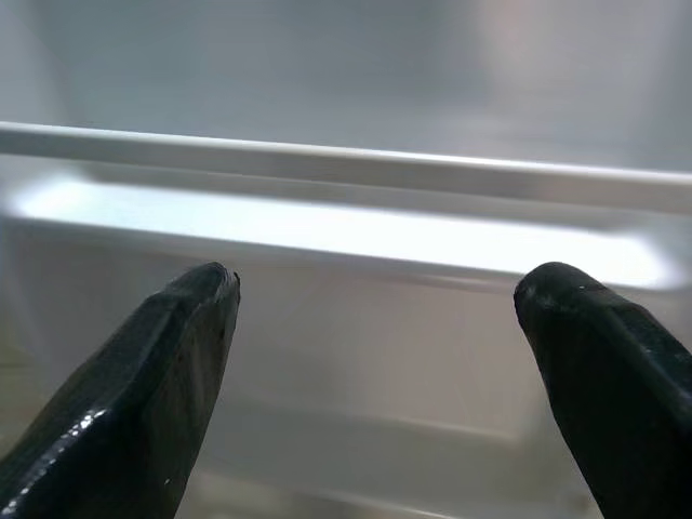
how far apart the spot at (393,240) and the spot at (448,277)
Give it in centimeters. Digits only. 3.1
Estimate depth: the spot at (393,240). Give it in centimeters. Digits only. 20.7
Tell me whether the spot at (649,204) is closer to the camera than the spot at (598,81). yes
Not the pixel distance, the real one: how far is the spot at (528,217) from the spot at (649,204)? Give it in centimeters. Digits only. 4.7
